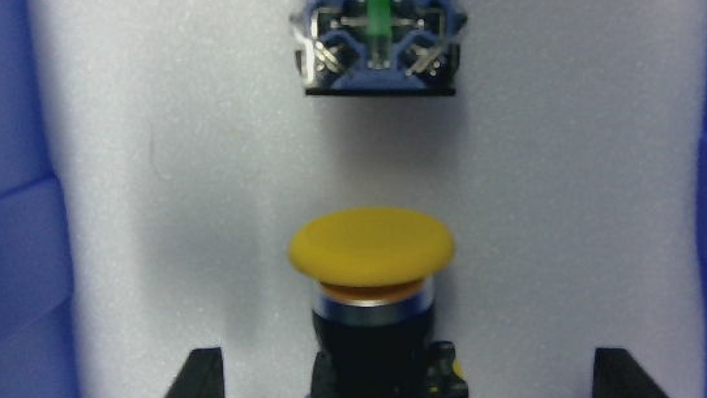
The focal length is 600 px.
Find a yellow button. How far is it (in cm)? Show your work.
Location: (356, 245)
Edge pixels: (290, 247), (453, 247)
Span in the image = 453 - 290 = 163 px
Real span ≈ 3.9 cm
Depth = focal length · real span / span in the image = 600 · 3.9 / 163 = 14.4 cm
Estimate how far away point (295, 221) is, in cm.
16.3
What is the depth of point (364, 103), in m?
0.159
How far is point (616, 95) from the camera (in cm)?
15.8
